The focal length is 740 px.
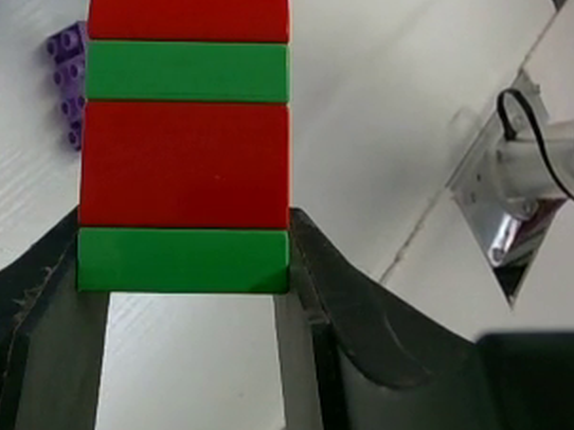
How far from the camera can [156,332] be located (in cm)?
40.7

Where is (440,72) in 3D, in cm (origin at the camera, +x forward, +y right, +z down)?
(64.1, 13.1, -12.3)

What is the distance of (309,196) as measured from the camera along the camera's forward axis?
0.51 metres

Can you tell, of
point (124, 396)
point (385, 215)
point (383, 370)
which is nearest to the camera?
point (383, 370)

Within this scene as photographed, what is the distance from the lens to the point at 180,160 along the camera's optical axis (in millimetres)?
112

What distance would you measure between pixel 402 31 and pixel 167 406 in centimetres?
36.0

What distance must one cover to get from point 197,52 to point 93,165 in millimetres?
24

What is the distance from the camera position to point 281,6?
0.384 ft

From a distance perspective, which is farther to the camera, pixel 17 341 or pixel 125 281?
pixel 125 281

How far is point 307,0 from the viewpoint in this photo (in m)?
0.53

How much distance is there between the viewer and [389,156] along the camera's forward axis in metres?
0.57

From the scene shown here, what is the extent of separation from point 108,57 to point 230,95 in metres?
0.02

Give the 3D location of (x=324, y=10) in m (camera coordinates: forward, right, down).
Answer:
(0.539, 0.028, -0.151)

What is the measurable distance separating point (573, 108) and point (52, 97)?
619mm

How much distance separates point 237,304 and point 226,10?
0.35m

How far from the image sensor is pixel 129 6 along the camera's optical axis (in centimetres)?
11.3

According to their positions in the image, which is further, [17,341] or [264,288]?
[264,288]

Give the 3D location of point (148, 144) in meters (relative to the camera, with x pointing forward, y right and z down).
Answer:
(0.112, -0.021, -0.011)

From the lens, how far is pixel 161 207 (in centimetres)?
11.1

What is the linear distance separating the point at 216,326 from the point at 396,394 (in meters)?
0.40

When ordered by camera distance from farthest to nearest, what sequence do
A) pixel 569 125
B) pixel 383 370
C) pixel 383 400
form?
pixel 569 125 → pixel 383 370 → pixel 383 400

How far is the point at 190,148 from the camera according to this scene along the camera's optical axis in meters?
0.11

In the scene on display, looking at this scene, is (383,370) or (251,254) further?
(251,254)
